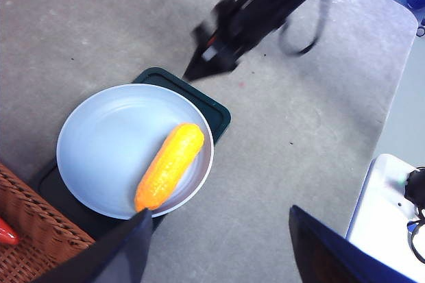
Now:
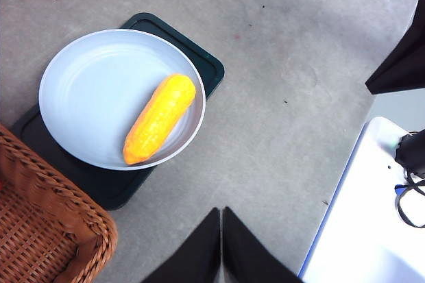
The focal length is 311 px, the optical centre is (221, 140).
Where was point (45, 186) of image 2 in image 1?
[61, 238]
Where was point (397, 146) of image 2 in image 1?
[406, 183]
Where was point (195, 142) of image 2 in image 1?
[204, 188]
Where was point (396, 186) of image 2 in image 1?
[408, 223]
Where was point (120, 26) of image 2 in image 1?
[133, 81]
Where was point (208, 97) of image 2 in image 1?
[216, 142]
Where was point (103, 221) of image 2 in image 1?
hidden
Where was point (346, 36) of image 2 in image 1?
[346, 77]
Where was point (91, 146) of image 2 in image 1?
[105, 196]
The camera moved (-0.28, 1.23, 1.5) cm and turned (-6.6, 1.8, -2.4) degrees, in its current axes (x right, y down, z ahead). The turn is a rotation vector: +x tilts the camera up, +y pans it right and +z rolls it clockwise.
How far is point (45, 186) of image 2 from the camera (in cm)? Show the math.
Same point in image 1: (61, 238)
Lens distortion: small
Corrected for the turn = (61, 238) rotated by (6.6, -1.8, 2.4) degrees = (50, 194)
Disparity in y = 194 - 186 = 8 px, too small to triangulate
Depth ≈ 32.1 cm
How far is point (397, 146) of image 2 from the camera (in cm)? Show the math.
Same point in image 1: (406, 183)
Lens distortion: small
Corrected for the turn = (406, 183) rotated by (6.6, -1.8, 2.4) degrees = (390, 154)
Disparity in y = 154 - 146 = 8 px, too small to triangulate
Depth ≈ 51.1 cm
